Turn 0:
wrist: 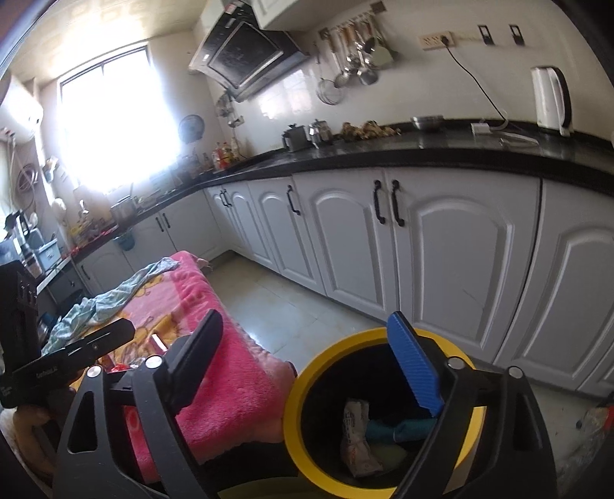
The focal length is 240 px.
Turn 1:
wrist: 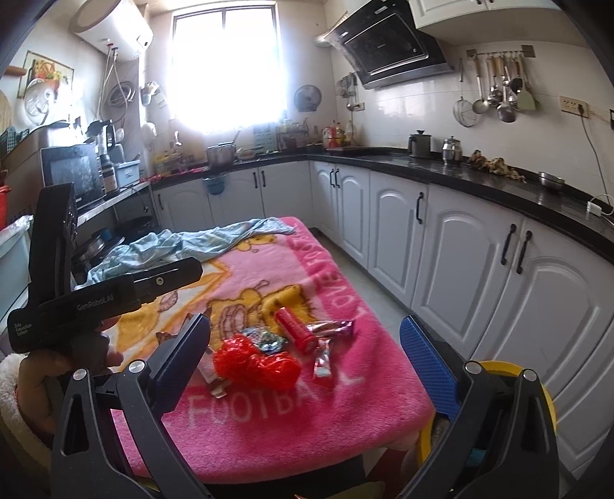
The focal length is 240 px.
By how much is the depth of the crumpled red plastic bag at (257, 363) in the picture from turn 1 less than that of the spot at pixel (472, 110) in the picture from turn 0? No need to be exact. 366 mm.
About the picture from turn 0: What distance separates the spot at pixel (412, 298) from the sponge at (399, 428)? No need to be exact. Around 451 mm.
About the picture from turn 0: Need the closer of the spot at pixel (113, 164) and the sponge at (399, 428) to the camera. The sponge at (399, 428).
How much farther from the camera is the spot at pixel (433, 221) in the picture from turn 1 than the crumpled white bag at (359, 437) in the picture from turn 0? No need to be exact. 459 mm.
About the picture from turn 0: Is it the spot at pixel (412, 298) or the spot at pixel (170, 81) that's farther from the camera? The spot at pixel (170, 81).
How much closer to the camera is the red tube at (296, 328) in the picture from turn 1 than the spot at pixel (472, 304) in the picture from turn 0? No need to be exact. 170 mm.
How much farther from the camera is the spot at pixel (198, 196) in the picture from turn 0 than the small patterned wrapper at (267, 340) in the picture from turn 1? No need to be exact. 1413 mm.
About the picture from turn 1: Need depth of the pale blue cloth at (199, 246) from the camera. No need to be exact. Around 693 mm.
